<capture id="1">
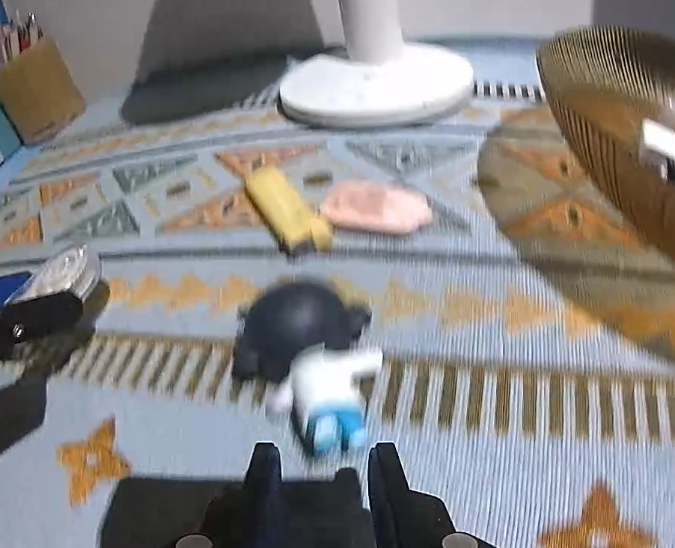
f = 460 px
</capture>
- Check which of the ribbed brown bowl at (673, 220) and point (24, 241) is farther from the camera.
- I'd go with point (24, 241).
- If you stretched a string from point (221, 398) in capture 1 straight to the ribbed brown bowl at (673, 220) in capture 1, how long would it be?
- roughly 18.9 cm
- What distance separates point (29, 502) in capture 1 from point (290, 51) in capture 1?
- 45.6 cm or so.
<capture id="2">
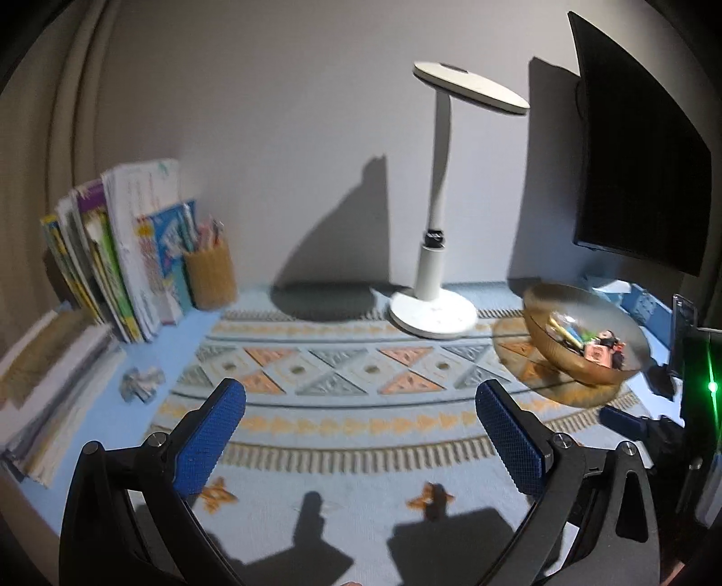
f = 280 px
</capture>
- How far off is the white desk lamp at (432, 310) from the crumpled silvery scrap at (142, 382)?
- Roughly 47.1 cm in a straight line.
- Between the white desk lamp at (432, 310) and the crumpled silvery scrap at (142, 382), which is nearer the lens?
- Looks like the crumpled silvery scrap.
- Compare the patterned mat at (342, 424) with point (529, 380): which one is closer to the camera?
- The patterned mat at (342, 424), it seems.
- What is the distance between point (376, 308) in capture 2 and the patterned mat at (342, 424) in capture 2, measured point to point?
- Estimated: 25.8 cm.
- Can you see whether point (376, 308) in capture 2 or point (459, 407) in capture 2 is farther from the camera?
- Point (376, 308) in capture 2, by depth.
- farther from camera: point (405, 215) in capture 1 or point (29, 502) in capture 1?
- I'd go with point (405, 215) in capture 1.
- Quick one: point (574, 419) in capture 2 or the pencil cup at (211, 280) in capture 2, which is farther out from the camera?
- The pencil cup at (211, 280) in capture 2 is further.
